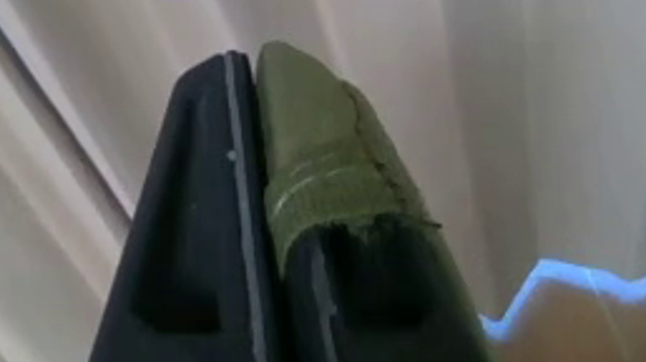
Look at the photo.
Out of the spot at pixel [501, 292] and the spot at pixel [38, 202], the one further from the camera is the spot at pixel [501, 292].
In this image, the depth of the spot at pixel [159, 43] is roughly 78 centimetres.
The distance from the camera to the spot at pixel [33, 38] is 66 centimetres.
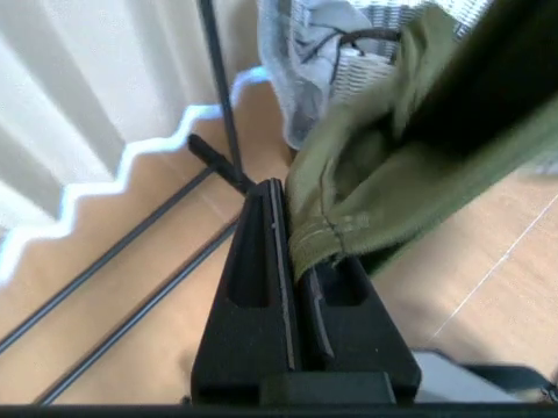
Out of the spot at pixel [51, 33] and the spot at pixel [109, 136], the one further from the camera is the spot at pixel [109, 136].
In this image, the depth of the spot at pixel [30, 283] is roughly 83 centimetres.
The distance from the camera to the spot at pixel [335, 38] is 48 centimetres.
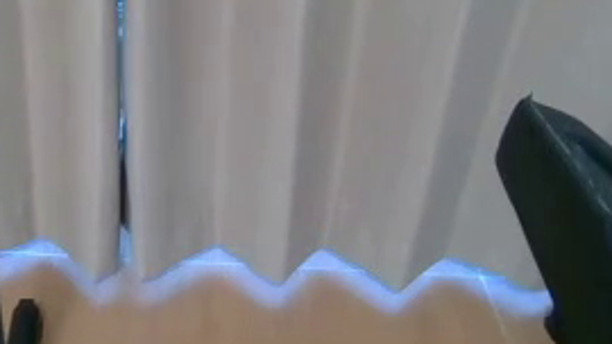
In this image, the depth of the spot at pixel [499, 245] is roughly 109 centimetres.
The distance from the camera to the spot at pixel [87, 317] is 99 centimetres.
